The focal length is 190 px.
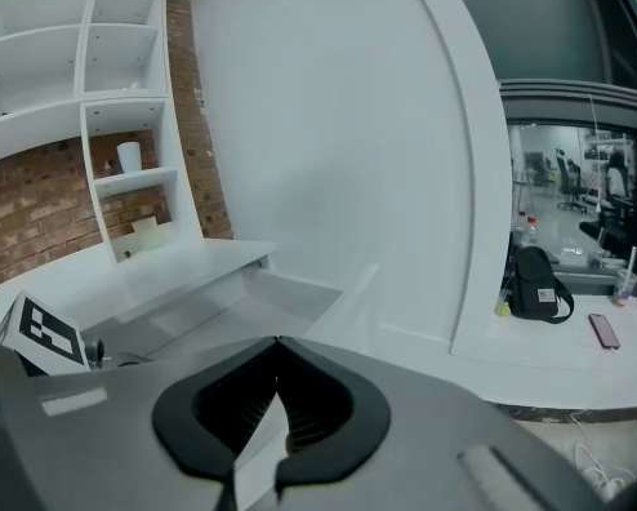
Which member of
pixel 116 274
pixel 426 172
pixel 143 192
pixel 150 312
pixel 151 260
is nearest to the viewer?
pixel 150 312

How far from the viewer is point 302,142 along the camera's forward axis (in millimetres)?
610

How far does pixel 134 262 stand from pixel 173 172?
31.8cm

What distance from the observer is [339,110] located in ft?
1.66

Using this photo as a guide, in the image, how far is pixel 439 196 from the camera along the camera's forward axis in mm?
479

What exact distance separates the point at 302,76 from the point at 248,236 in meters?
0.75

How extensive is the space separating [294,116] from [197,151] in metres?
0.57

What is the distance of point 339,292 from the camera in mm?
286

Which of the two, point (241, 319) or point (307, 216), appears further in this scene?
point (307, 216)

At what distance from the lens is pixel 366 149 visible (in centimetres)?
52.1

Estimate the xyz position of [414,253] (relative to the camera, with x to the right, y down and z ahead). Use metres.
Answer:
(0.289, -0.004, 0.573)

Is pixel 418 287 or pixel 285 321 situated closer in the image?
pixel 285 321

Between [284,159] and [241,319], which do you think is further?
[284,159]

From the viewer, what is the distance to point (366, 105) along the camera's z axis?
465mm

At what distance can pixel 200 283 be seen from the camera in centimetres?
26.0

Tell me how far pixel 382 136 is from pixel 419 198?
0.646 feet

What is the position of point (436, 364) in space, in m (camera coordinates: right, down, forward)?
(0.393, 0.350, 0.563)

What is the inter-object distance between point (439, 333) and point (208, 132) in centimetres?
136.9

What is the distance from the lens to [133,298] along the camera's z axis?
0.659ft

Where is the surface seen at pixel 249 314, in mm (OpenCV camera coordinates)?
(-140, 124, 379)

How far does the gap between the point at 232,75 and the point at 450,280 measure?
1159 mm

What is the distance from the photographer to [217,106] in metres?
0.72

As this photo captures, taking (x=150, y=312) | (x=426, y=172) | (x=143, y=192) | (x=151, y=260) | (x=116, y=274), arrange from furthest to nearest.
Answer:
1. (x=143, y=192)
2. (x=426, y=172)
3. (x=151, y=260)
4. (x=116, y=274)
5. (x=150, y=312)
